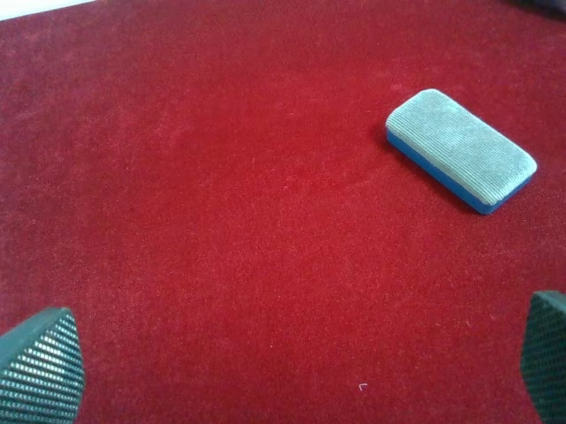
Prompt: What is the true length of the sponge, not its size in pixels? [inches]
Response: 4.4 inches.

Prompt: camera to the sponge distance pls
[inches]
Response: 16.1 inches.

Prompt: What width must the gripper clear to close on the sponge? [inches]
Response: 2.2 inches.

